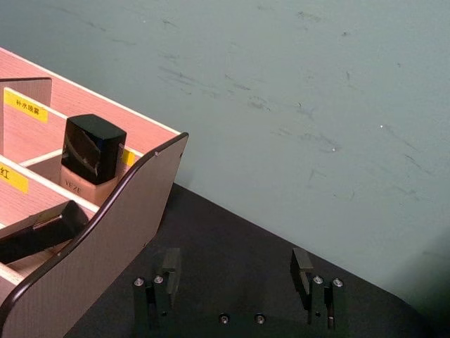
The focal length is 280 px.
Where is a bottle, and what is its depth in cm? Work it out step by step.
Location: (94, 142)
Opposite edges: (63, 153), (116, 164)
Apparent size = √((116 − 63)² + (164 − 153)²) = 54 px
Physical size ≈ 4.0 cm
Distance = focal length × physical size ÷ apparent size = 280 × 4.0 ÷ 54 = 20.7 cm
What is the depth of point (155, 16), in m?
0.382
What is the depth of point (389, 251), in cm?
39.5
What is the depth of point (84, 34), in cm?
42.3
